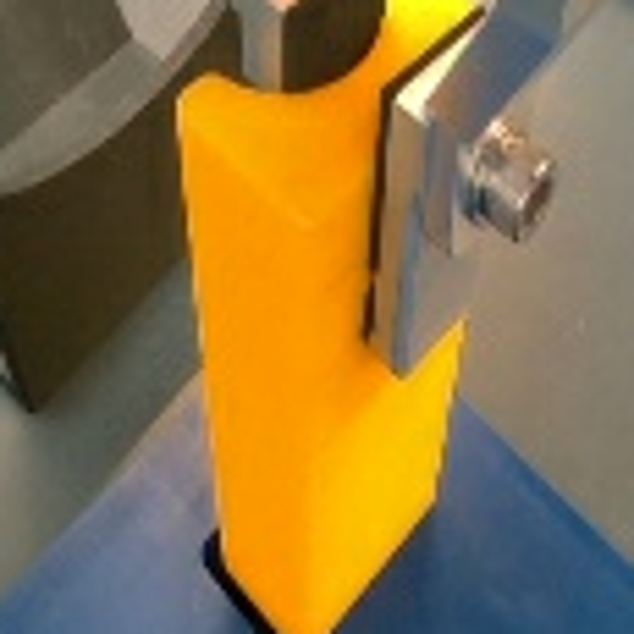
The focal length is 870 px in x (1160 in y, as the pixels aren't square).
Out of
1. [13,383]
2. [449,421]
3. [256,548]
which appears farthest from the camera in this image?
[13,383]

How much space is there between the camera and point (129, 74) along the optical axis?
36.3cm

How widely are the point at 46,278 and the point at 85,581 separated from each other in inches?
3.61

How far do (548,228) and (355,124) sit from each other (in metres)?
0.217

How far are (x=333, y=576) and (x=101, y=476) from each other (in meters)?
0.118

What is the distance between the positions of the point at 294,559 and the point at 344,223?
64mm

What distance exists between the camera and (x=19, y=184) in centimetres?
24.8

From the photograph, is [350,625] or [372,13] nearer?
[372,13]

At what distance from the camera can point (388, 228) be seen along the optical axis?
130 mm

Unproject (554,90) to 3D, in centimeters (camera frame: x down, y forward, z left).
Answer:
(-7.0, 36.9, -9.9)

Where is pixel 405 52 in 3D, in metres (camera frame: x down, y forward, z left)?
(-0.030, 0.137, -0.014)

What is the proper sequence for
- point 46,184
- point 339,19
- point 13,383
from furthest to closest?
point 13,383 → point 46,184 → point 339,19

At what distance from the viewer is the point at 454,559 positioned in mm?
207

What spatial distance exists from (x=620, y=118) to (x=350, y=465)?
0.245 metres

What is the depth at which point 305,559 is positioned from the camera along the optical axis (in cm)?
16.8

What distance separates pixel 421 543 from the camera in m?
0.209

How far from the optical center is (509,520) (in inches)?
8.38

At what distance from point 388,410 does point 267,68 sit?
2.29 inches

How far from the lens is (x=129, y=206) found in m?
0.288

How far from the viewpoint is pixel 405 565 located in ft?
0.676

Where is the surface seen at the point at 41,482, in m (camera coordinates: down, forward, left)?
(0.040, 0.273, 0.088)

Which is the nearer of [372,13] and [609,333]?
[372,13]

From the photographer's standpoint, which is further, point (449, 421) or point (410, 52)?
point (449, 421)
